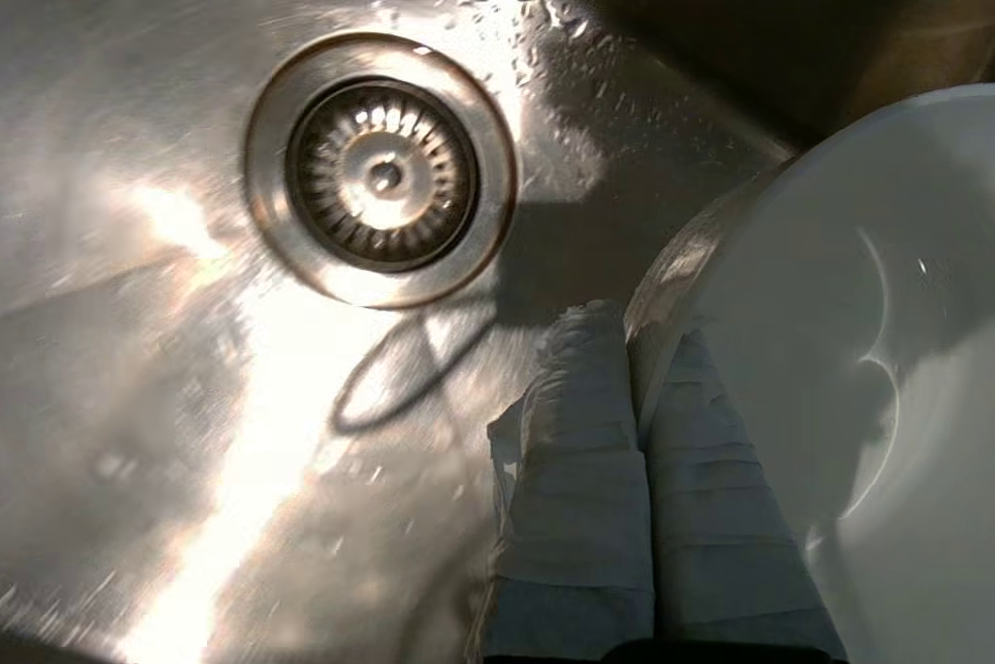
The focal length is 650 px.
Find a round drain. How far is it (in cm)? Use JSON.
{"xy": [358, 241], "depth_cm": 28.6}
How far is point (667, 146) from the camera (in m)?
0.30
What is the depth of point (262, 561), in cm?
30.1
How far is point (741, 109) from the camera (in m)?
0.30
